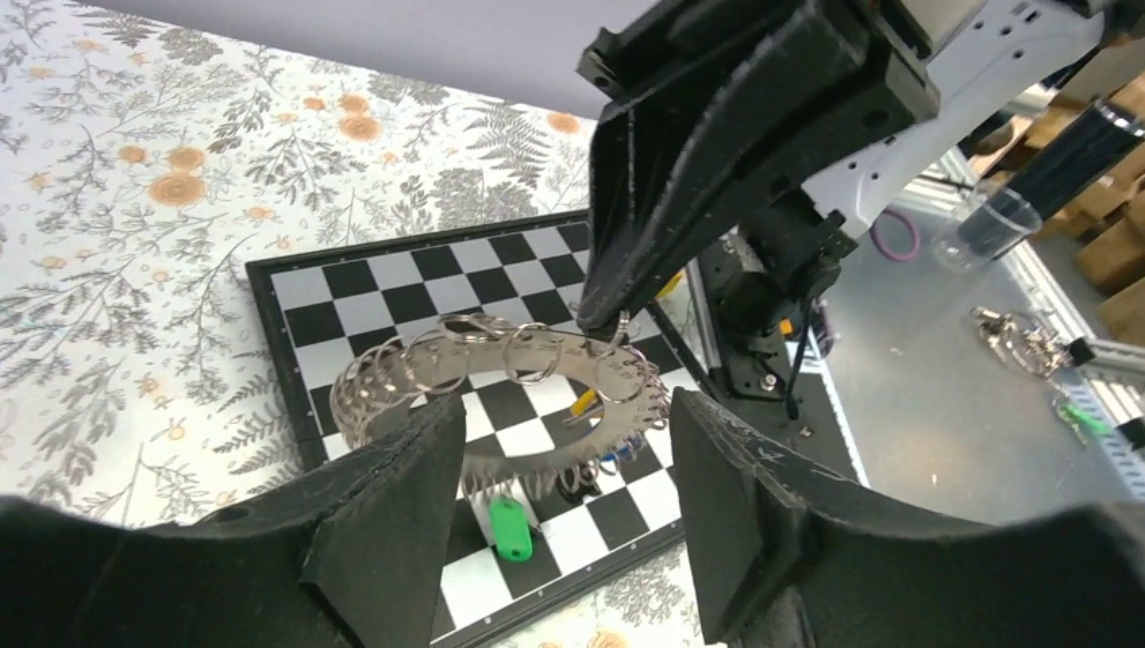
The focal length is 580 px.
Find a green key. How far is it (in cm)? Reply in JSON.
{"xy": [507, 512], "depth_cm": 36.7}
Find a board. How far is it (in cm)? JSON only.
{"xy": [343, 297], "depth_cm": 44.2}
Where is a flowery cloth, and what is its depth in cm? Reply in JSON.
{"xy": [208, 151], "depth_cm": 51.8}
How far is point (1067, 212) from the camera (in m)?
2.796
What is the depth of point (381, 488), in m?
0.086
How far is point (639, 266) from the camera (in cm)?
19.6
